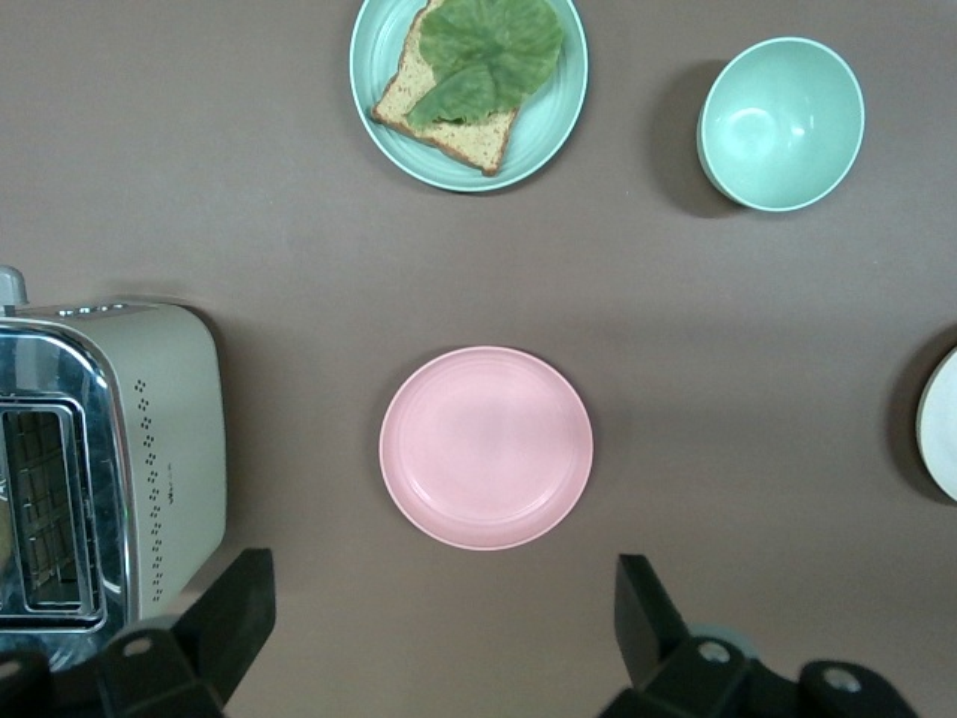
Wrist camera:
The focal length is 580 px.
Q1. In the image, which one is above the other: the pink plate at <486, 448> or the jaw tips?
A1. The pink plate at <486, 448> appears above the jaw tips in the image.

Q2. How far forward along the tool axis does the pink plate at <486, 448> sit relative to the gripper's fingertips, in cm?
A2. The pink plate at <486, 448> is 39.1 cm ahead.

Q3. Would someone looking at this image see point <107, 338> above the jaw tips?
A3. Yes.

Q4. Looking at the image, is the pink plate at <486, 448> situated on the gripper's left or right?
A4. Easy: right.

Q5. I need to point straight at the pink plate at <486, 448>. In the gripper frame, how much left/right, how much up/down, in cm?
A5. Shift 1.3 cm to the right and 5.1 cm down.

